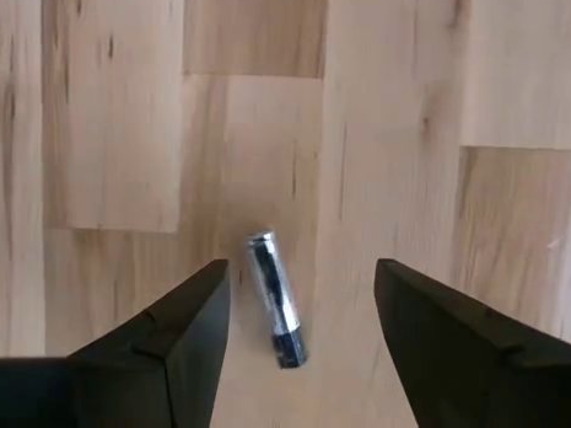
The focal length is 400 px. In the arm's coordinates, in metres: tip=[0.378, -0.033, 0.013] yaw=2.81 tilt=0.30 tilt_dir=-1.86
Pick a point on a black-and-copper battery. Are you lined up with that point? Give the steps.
Black-and-copper battery: at (269, 274)
Going straight down, the gripper lands at: (304, 261)
Error right in the image ≈ -0.011 m
Error up in the image ≈ -0.003 m
Image right, in the arm's axes = (cos(yaw), sin(yaw)) = (cos(2.81), sin(2.81)) = (-0.946, 0.326)
Image up, in the arm's axes = (-sin(yaw), cos(yaw)) = (-0.326, -0.946)
Move = error right × image right + error up × image up = -0.011 × (-0.946, 0.326) + (-0.003) × (-0.326, -0.946) = (0.011, -0.001) m
Goal = tip + move = (0.378, -0.033) + (0.011, -0.001) = (0.389, -0.034) m
Length of the move = √(0.011² + (-0.001)²) = 0.011 m
Lined up (within 0.02 m)? 0.011 < 0.02, so yes
